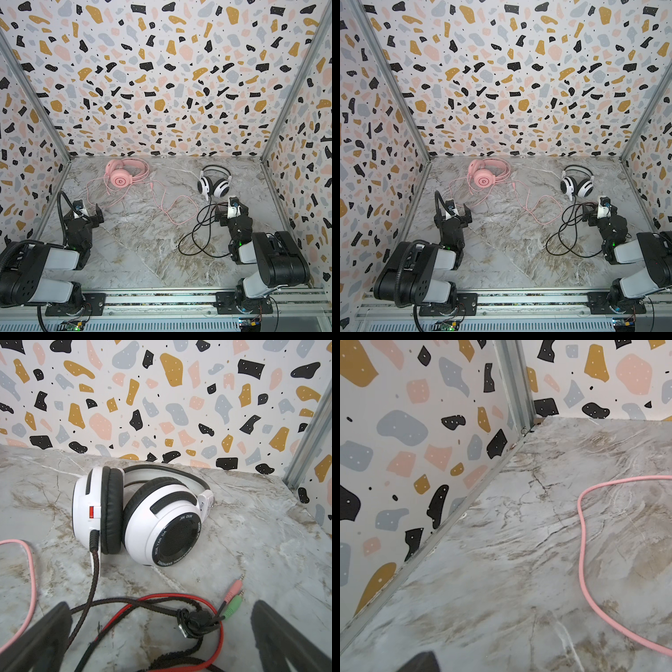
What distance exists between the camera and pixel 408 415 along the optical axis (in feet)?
1.277

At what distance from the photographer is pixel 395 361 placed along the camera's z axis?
36.8 centimetres

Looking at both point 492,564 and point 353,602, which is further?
point 353,602

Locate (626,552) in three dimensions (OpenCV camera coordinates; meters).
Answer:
(0.108, 0.040, 0.251)

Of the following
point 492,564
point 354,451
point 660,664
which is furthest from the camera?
point 354,451

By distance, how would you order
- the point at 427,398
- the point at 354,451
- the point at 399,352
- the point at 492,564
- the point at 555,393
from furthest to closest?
the point at 555,393 → the point at 427,398 → the point at 399,352 → the point at 354,451 → the point at 492,564

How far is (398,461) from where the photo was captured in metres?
0.385

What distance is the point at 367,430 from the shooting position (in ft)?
1.162

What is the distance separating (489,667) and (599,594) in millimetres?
93

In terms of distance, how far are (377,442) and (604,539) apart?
0.256 metres

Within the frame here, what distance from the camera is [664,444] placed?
36.2 cm

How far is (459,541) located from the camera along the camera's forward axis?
0.330 m

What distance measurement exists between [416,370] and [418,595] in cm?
24.5

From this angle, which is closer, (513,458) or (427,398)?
(427,398)

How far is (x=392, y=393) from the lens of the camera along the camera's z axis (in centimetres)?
37.0

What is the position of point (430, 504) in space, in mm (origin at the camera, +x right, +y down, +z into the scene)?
(-90, -2, 429)

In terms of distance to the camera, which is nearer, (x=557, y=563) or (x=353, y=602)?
(x=557, y=563)

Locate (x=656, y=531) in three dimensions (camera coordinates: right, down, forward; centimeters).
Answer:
(14.2, 2.4, 25.7)

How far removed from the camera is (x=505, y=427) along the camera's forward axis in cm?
54.3

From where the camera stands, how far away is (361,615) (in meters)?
0.364

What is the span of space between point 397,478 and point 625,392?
34.7 centimetres

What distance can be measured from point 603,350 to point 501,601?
380 mm

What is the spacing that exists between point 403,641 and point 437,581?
5.3 centimetres
